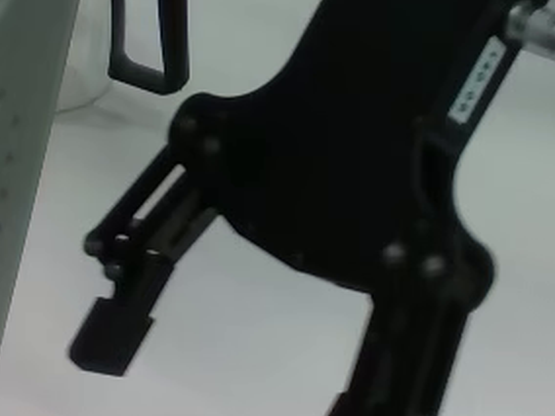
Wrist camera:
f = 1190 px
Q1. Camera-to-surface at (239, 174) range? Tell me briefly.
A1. The camera is 28.5 cm from the surface at (239, 174).

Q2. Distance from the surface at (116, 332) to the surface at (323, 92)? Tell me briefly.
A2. About 8.9 cm, straight-line.

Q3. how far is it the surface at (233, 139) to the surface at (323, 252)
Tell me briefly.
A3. Around 3.6 cm, point to point.

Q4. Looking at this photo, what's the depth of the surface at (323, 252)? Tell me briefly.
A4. Somewhere near 27.4 cm.

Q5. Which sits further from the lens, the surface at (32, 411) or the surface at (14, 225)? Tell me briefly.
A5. I'd go with the surface at (32, 411).

